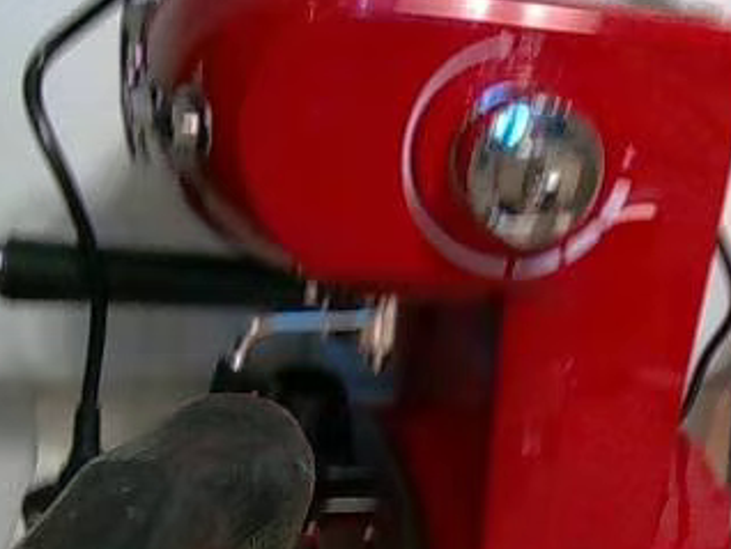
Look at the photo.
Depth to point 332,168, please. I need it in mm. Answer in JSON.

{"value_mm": 302}

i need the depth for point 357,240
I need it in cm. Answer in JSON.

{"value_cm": 31.0}

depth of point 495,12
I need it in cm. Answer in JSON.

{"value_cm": 29.3}

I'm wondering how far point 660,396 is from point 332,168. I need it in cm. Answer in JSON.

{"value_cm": 15.3}

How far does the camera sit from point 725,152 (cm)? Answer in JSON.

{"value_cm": 31.5}

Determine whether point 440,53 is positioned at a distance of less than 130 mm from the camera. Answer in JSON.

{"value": false}

